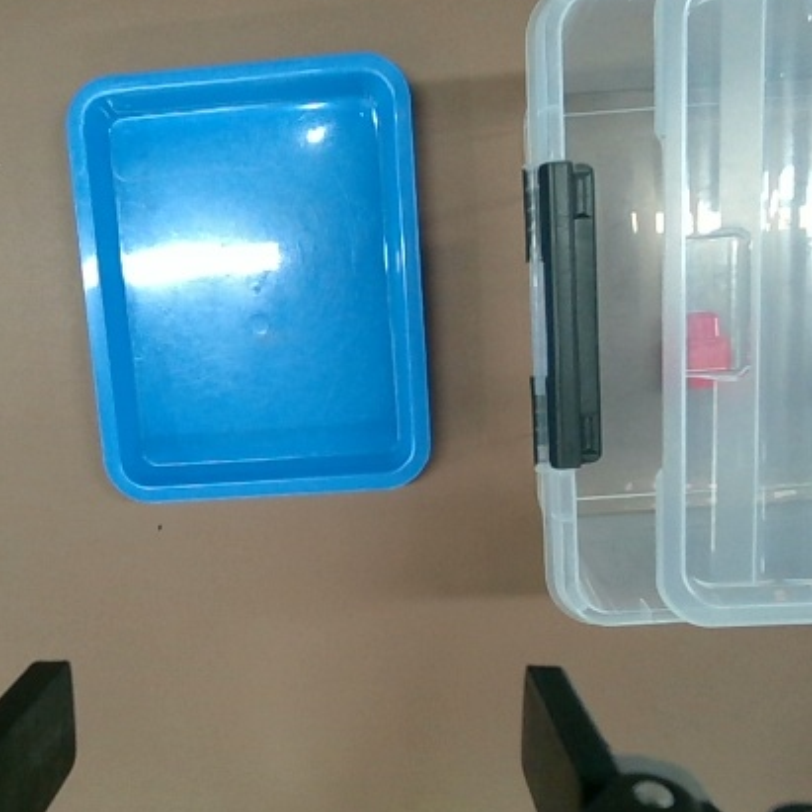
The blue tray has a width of 26.1 cm.
